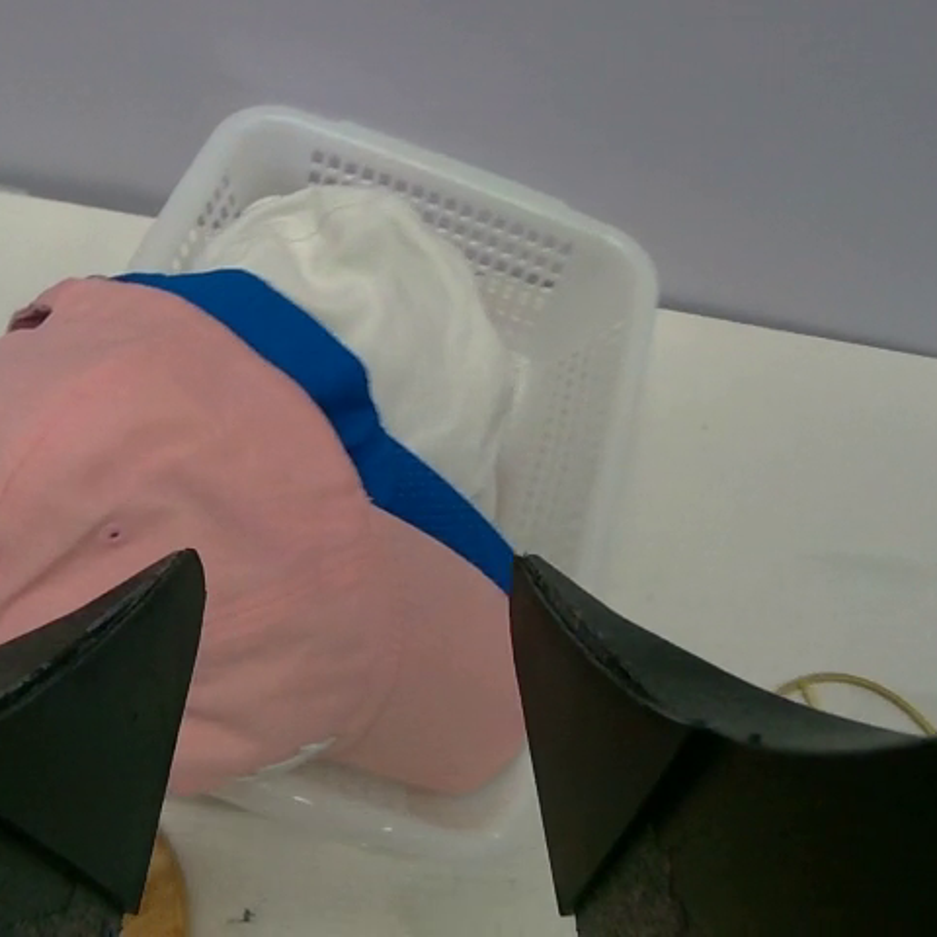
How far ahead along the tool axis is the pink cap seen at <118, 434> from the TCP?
7.2 cm
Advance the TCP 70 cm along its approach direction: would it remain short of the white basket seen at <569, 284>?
no
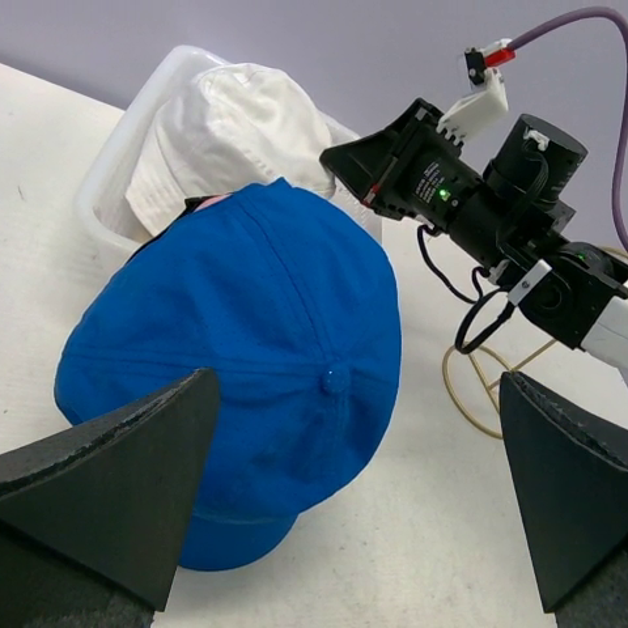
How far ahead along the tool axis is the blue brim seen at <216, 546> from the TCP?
1.4 cm
